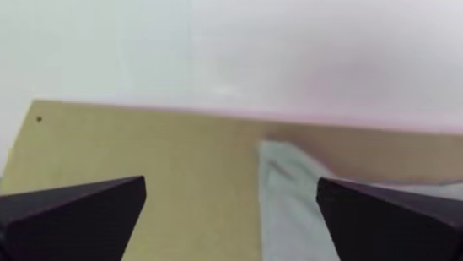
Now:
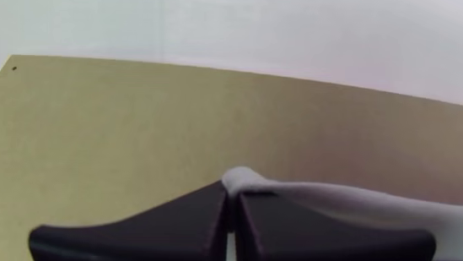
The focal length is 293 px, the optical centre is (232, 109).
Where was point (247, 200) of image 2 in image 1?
on the gripper
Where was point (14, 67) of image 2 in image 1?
[39, 118]
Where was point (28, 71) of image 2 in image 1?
[55, 123]
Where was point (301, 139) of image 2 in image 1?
hidden
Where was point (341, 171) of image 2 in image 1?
hidden
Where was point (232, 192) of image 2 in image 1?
on the gripper
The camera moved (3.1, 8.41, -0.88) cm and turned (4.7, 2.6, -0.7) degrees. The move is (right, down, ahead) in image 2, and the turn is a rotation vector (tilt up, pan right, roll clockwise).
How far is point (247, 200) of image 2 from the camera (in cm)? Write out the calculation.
Same point in image 1: it moves with the camera, so can't triangulate
Estimated depth ≈ 7.9 cm
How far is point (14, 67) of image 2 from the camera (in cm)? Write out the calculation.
Same point in image 1: (39, 118)
Lens distortion: too large to triangulate
Estimated depth ≈ 29.3 cm
